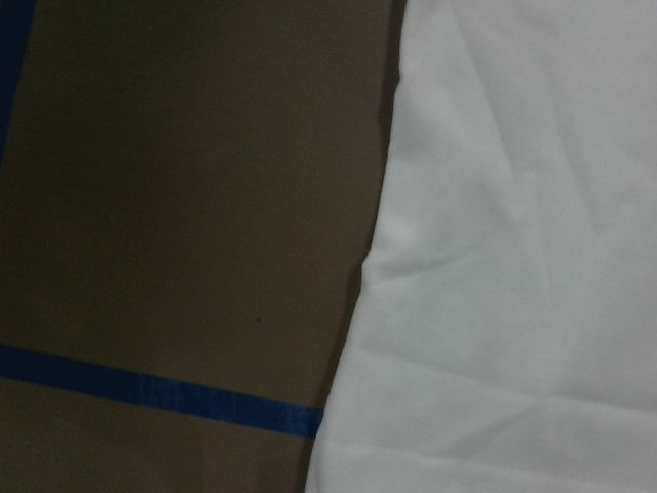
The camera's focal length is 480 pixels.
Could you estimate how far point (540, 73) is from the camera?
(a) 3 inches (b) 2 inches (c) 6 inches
(c)

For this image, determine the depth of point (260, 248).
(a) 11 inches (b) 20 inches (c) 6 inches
(c)

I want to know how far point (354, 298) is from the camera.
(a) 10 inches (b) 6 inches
(b)

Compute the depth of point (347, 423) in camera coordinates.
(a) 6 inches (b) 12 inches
(a)

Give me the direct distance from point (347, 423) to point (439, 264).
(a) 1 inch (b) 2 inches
(b)

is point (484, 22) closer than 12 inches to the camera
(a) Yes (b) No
(a)

